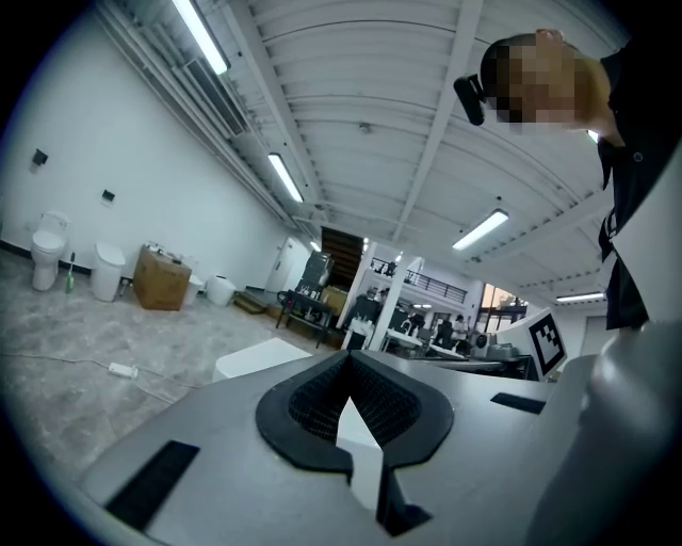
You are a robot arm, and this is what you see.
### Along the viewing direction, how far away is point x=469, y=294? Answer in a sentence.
The picture puts point x=469, y=294 at a depth of 553 cm.

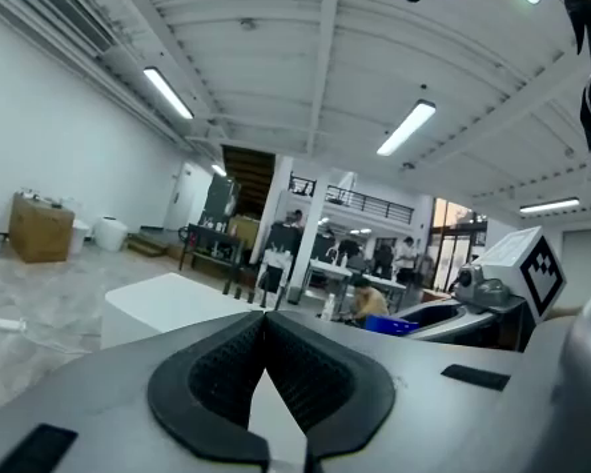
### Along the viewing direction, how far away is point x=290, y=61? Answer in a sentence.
The picture puts point x=290, y=61 at a depth of 170 cm.

